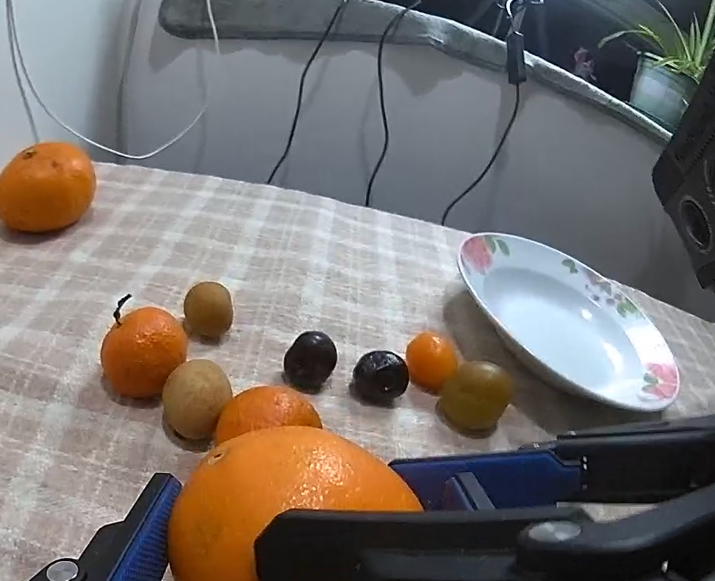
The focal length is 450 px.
Report the depth value at the point at (x=6, y=424). I need it in centimetres. Answer in a sentence. The camera is separated from the point at (x=6, y=424) by 13 cm.
Find the distance between the point at (x=6, y=424) and the point at (x=34, y=471). I need it in centimetres. Answer in a sentence. Between the point at (x=6, y=424) and the point at (x=34, y=471), the distance is 3 cm.
Quick one: depth of the point at (x=90, y=168)? I need it in centimetres. Answer in a sentence. From where the picture was taken, the point at (x=90, y=168) is about 26 cm away.
Which object has the greater depth, the point at (x=34, y=471) or the point at (x=447, y=298)? Answer in a sentence. Checking the point at (x=34, y=471) against the point at (x=447, y=298), the farther from the camera turns out to be the point at (x=447, y=298).
Which object has the greater depth, the point at (x=666, y=201) or the point at (x=388, y=476)? Answer in a sentence. In terms of distance to the camera, between the point at (x=666, y=201) and the point at (x=388, y=476) the larger belongs to the point at (x=666, y=201).
Checking: how far is the point at (x=447, y=137) from my camera right now? I need it in centimetres. Answer in a sentence. The distance from the camera to the point at (x=447, y=137) is 53 cm.
